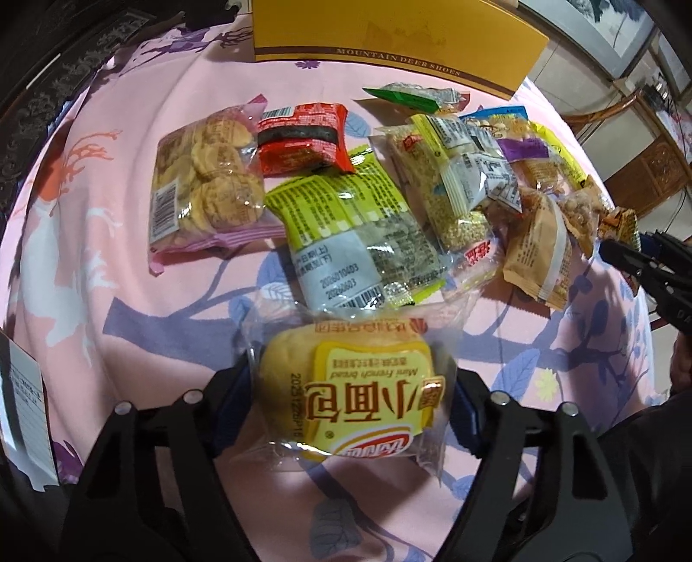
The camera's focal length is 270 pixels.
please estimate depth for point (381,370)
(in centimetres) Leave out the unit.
8.0
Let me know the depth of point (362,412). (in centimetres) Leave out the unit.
7.5
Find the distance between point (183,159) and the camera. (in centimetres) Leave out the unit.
11.7
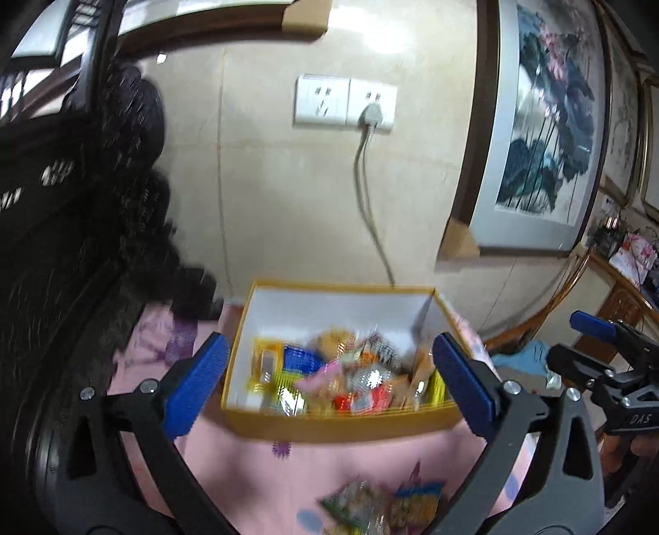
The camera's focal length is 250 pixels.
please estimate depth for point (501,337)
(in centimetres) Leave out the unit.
65.2
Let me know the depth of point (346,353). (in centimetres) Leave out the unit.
37.9
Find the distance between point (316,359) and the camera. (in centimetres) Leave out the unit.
38.3
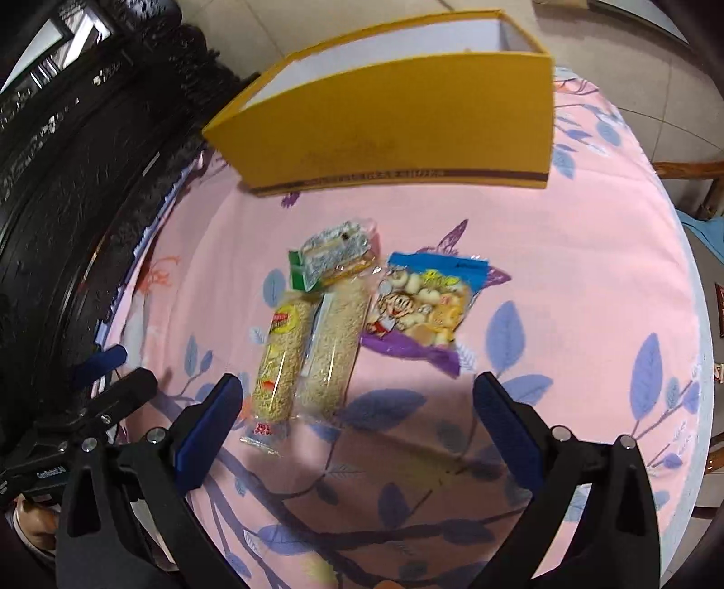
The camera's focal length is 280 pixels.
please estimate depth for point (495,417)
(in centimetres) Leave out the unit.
8.9
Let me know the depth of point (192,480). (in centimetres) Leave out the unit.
6.0
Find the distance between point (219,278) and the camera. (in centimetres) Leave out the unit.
29.0
